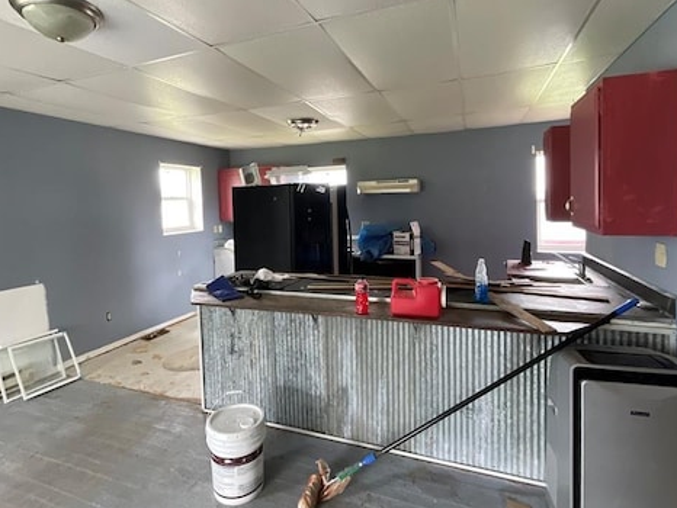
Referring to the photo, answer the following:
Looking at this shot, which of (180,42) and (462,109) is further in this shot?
(462,109)

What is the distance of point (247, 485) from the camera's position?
6.57 ft

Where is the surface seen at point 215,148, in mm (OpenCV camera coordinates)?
(-2005, -1733, 5786)

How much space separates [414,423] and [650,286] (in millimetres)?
1488

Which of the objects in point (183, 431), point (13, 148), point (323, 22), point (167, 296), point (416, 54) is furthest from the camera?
point (167, 296)

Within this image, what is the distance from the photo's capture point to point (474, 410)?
2.21 metres

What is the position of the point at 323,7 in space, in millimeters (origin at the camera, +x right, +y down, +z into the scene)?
(-74, -1149, 1615)

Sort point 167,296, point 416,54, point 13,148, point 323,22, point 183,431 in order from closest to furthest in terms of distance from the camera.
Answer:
point 323,22, point 416,54, point 183,431, point 13,148, point 167,296

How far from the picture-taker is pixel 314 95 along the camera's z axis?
2.98 metres

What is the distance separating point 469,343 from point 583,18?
1.80 m

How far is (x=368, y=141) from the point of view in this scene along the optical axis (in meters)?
5.26

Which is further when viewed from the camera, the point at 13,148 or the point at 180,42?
the point at 13,148

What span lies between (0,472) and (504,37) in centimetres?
385

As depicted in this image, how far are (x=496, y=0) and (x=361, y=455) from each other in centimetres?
255

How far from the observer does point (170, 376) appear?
3501 mm

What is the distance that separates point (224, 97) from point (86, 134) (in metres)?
1.89

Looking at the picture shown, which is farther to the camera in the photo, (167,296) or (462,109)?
(167,296)

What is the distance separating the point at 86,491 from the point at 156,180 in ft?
11.7

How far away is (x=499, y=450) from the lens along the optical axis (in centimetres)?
221

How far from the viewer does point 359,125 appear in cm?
429

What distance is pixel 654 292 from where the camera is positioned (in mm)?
1998

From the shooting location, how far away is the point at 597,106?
177cm

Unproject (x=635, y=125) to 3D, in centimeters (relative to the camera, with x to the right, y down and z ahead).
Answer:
(137, -61, 174)
